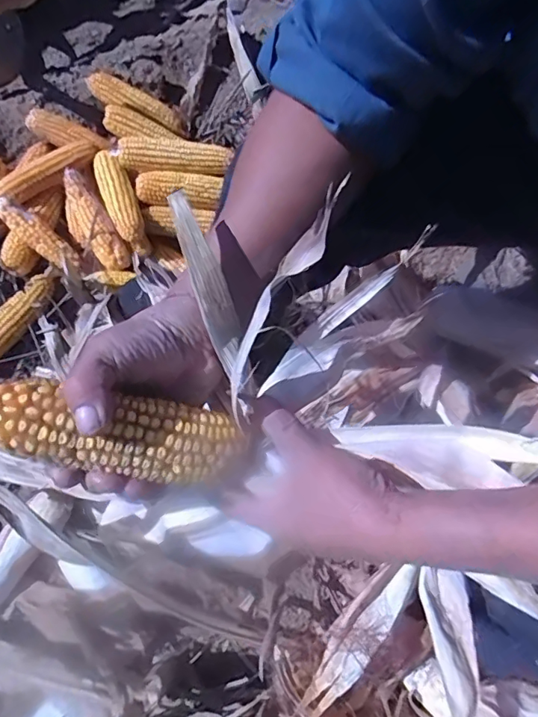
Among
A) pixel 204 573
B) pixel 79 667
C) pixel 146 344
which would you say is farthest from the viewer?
pixel 204 573

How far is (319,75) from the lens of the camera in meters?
0.299

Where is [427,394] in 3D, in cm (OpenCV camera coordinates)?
(22.9, 5.2, 71.8)

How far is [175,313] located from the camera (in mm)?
304

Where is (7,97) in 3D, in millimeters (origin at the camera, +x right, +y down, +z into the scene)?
(-459, -457, 872)

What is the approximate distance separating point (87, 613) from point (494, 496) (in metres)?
0.540

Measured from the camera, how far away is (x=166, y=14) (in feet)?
3.095

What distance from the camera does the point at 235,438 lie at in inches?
12.15

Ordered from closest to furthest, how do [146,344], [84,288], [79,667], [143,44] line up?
[146,344] → [79,667] → [84,288] → [143,44]

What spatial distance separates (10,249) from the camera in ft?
2.524

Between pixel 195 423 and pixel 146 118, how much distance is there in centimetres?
68.9

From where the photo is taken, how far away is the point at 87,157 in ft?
2.649

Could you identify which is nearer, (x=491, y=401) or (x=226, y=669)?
(x=226, y=669)

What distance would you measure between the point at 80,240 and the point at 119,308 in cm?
16.0

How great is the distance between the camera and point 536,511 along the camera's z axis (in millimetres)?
260

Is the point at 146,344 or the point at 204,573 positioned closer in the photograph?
the point at 146,344

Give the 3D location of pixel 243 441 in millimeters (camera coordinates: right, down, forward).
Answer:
(-16, 52, 311)

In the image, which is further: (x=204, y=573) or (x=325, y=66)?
(x=204, y=573)

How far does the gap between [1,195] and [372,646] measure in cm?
79.0

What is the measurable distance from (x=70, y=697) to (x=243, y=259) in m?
0.518

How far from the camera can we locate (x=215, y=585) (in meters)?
0.672

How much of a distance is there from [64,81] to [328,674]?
3.080 feet

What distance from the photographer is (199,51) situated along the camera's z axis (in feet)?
2.844
